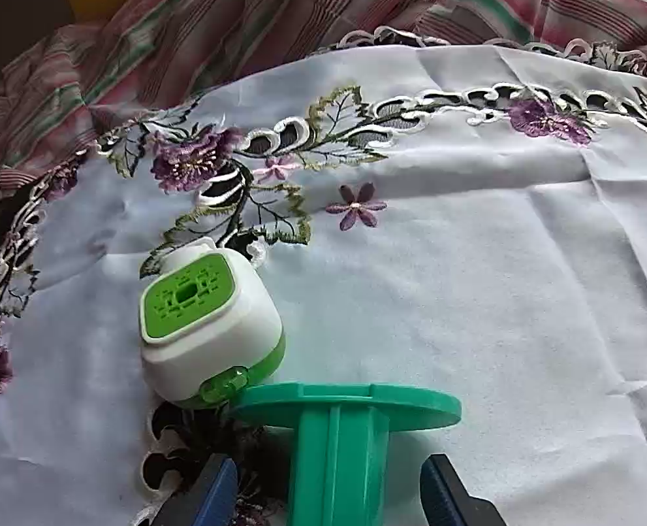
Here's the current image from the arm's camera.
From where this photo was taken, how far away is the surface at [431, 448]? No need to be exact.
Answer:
Close to 13 cm.
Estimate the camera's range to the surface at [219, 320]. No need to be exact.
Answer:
Looks like 12 cm.
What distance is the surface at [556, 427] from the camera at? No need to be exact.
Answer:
About 12 cm from the camera.
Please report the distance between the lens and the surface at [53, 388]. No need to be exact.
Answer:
Maybe 17 cm.
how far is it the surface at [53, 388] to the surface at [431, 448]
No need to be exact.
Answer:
I'd say 18 cm.
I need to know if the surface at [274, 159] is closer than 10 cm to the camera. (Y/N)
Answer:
N.
